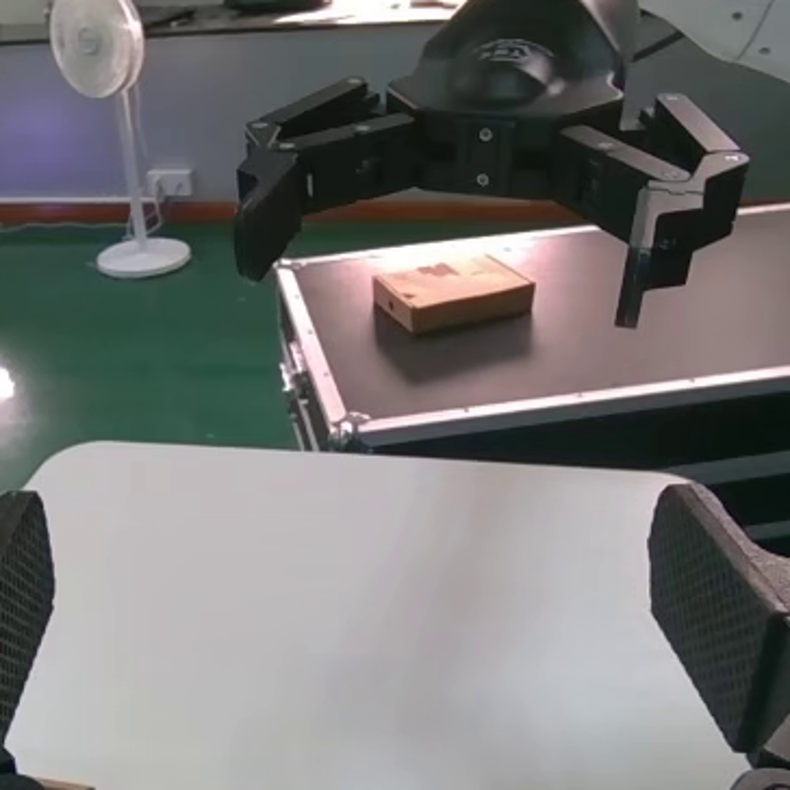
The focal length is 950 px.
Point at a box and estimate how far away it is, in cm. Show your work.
Pixel: (456, 294)
Endpoints: (379, 307), (526, 279)
Apparent size = sqrt((526 - 379)^2 + (307 - 279)^2) = 150 px
Real size: about 27.5 cm
Depth = focal length * real size / apparent size = 950 * 27.5 / 150 = 174.2 cm
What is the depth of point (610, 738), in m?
0.569
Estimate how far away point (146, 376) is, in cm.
277.0
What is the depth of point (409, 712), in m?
0.594
